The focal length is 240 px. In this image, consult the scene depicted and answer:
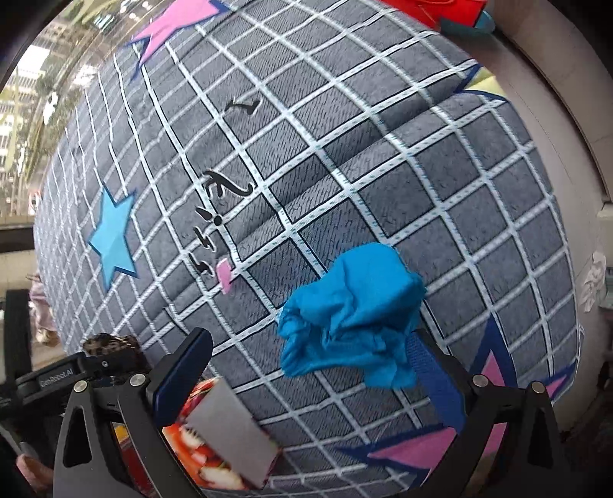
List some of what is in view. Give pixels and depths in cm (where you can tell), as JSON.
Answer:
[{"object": "scrunchie", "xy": [111, 349]}, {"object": "crumpled blue cloth", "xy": [351, 314], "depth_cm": 9.8}]

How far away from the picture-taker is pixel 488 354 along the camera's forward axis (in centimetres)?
12.3

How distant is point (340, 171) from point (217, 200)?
8.8 cm

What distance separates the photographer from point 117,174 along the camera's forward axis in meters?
0.18

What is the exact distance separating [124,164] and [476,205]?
31.8cm

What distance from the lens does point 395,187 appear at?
0.13 meters

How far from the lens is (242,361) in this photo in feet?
0.55

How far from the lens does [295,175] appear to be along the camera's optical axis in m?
0.14

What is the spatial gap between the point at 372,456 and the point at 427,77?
298 mm

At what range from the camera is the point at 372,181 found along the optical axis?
0.13m

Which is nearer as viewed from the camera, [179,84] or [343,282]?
[343,282]

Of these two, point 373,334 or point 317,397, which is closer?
point 373,334

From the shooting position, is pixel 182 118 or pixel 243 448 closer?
pixel 243 448

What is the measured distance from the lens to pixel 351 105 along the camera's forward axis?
128 millimetres

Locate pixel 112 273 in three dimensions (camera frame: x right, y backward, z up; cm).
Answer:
(-22.3, -19.9, -1.3)

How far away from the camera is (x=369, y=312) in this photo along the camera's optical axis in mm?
92

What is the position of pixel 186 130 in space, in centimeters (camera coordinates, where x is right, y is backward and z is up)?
(-10.4, -15.9, 11.2)

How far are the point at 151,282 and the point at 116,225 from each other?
0.284 ft
